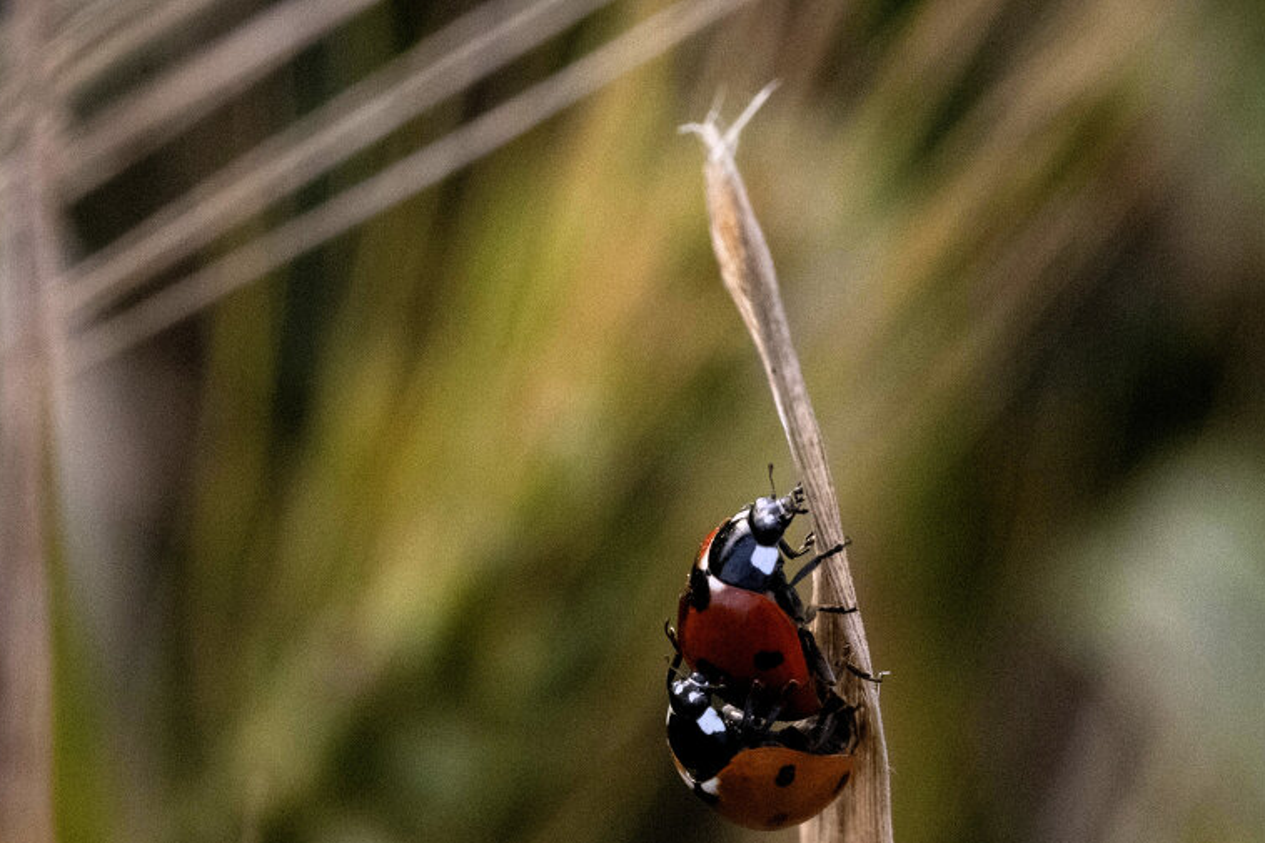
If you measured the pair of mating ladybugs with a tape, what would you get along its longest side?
0.01m
